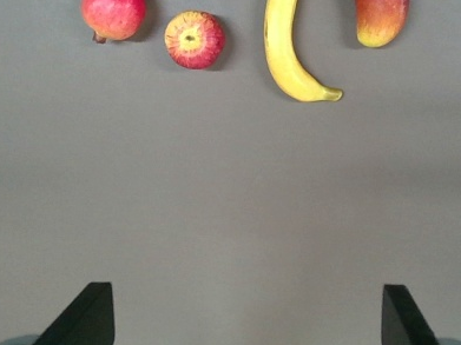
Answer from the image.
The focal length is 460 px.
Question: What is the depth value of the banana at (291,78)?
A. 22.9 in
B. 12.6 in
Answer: A

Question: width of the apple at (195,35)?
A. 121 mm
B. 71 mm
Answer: B

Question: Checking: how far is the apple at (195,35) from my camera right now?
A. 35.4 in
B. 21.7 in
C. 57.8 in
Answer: B

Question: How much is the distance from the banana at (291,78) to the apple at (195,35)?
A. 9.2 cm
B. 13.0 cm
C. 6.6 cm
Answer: B

